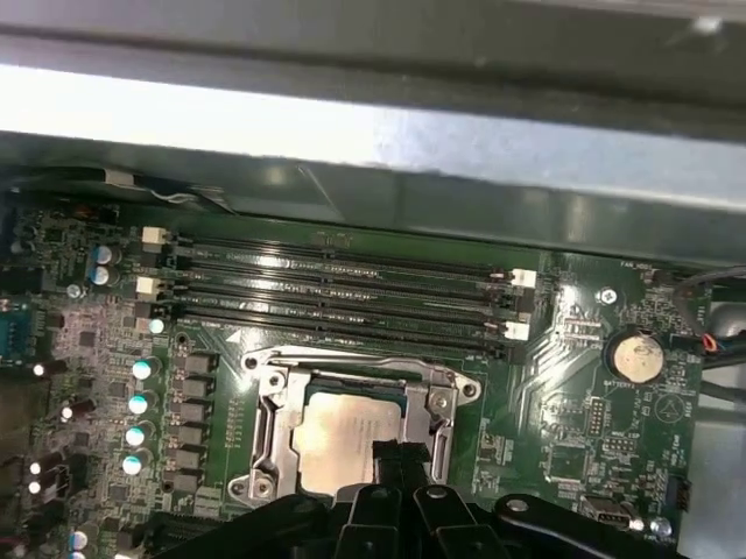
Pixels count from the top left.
If the photo is revealed on screen with an upward wipe, which of the coin battery located at (639, 353) or the cpu located at (332, 437) shows up first?
the cpu
Putting the coin battery located at (639, 353) into the spot the cpu located at (332, 437) currently occupies means moving it which way in the image, left or right?
left
If I tell you to grab whichever is farther left in the image, which do you take, the coin battery located at (639, 353) or the cpu located at (332, 437)?
the cpu
